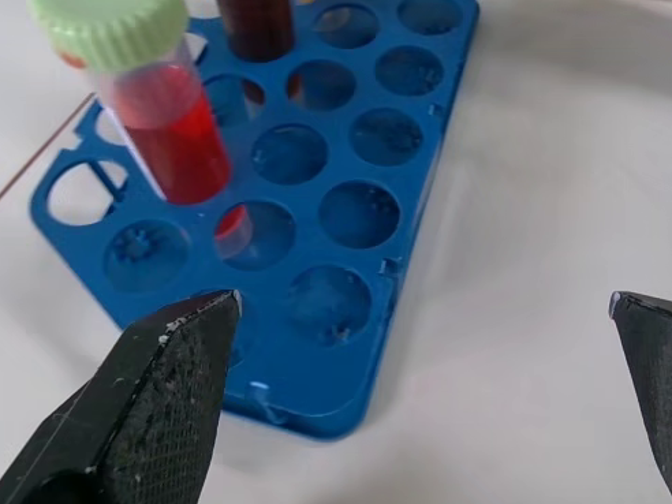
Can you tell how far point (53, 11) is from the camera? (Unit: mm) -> approximately 127 mm
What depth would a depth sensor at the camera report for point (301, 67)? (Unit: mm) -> approximately 216 mm
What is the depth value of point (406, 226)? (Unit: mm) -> approximately 182 mm
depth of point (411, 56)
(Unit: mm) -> approximately 223 mm
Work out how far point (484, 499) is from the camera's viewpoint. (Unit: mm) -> approximately 178 mm
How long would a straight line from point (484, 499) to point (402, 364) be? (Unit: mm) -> approximately 55 mm
